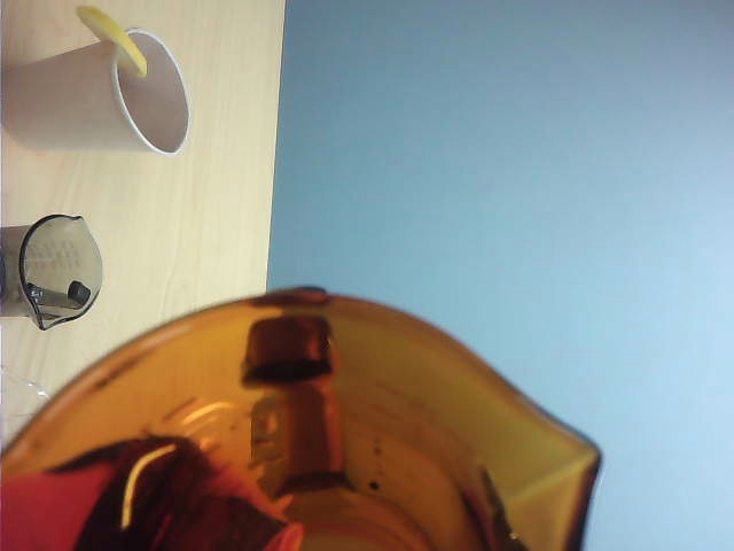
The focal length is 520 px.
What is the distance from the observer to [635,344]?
25.96 inches

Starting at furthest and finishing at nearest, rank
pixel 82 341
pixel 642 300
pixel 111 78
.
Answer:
1. pixel 642 300
2. pixel 82 341
3. pixel 111 78

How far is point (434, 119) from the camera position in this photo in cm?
75.3

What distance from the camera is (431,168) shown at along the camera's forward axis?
74.1cm

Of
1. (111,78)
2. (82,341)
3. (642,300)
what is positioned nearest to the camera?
(111,78)

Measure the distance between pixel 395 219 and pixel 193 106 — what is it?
0.305m

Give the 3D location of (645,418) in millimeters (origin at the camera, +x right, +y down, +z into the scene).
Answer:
(335, 178, 646)

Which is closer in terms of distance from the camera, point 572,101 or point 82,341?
point 82,341

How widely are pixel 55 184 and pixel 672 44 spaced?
0.744 metres

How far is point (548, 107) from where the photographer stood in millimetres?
722

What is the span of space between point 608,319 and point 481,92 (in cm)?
35.8

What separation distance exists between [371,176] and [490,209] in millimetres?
177

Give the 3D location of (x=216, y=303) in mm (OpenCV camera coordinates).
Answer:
(-174, 33, 577)

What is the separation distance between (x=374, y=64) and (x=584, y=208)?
373mm

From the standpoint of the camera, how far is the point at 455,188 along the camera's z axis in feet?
2.387

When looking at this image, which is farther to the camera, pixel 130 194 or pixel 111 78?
pixel 130 194

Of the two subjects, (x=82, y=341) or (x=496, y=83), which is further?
(x=496, y=83)

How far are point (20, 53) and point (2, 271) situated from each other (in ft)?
0.543

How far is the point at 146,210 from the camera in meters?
0.463

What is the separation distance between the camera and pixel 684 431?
63.8 cm

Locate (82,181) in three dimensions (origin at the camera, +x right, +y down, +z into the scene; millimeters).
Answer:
(-216, -68, 389)

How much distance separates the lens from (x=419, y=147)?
750 mm

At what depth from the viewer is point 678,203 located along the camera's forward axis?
2.191ft
